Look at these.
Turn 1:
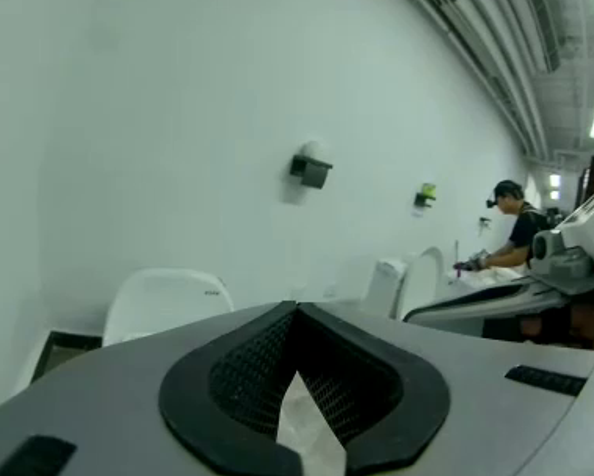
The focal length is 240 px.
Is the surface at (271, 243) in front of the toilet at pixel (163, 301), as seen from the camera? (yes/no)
No.
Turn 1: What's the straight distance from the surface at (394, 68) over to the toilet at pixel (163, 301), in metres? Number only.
1.714
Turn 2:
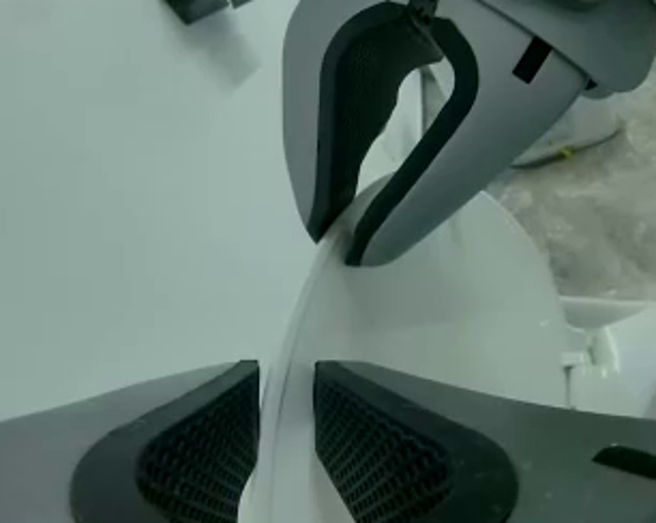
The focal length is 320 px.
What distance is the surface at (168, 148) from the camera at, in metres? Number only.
0.394
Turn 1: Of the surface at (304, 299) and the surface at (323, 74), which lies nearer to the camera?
surface at (323, 74)
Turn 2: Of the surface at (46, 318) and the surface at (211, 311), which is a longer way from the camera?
surface at (211, 311)
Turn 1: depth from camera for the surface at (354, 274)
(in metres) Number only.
1.617
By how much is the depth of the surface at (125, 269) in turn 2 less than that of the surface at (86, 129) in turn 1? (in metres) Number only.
0.294
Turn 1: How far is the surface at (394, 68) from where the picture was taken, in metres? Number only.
1.200
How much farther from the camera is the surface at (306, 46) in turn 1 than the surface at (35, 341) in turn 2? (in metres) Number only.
0.659
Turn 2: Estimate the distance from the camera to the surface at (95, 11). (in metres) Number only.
0.297
